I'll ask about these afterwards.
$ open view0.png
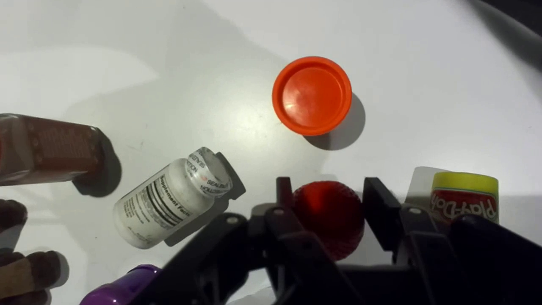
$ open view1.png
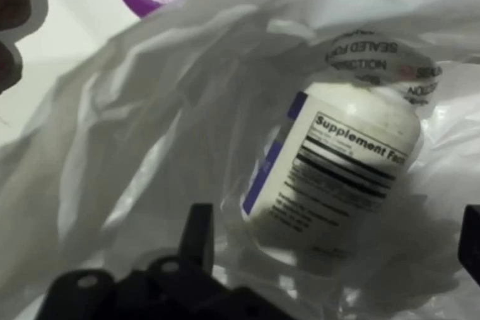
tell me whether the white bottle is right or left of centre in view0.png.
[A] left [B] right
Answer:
[A]
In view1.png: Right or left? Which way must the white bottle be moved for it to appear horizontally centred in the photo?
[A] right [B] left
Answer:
[B]
